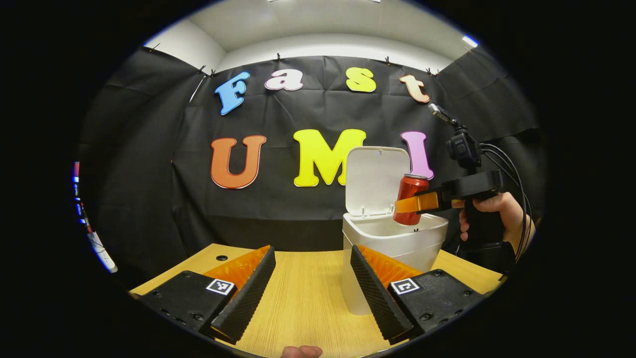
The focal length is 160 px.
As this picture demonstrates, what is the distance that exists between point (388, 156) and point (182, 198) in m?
0.88

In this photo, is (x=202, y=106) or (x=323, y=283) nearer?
(x=323, y=283)

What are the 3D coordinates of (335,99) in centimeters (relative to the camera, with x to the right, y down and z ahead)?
(9.2, -46.5, 66.7)

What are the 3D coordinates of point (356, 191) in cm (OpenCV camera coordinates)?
(9.4, 2.0, 36.1)

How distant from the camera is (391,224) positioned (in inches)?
13.79

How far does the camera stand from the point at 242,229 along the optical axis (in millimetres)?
611

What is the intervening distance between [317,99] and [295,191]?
50.1 centimetres

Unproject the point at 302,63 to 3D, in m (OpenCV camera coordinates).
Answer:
(-0.079, -0.779, 0.659)

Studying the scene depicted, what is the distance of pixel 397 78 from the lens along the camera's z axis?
0.68 metres

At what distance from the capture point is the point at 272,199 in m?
0.62

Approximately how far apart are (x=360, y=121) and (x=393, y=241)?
64.8 centimetres

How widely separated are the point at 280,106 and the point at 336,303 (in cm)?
86.3

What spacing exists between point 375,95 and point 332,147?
1.438ft

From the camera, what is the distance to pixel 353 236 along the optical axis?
0.799 feet

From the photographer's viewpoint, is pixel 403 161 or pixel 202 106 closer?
pixel 403 161

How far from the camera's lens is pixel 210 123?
2.034 feet

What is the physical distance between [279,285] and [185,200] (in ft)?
2.06

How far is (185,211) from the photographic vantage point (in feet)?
1.90

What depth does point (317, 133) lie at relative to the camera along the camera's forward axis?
64.8cm

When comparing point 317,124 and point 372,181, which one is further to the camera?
point 317,124

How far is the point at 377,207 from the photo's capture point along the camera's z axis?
0.37m
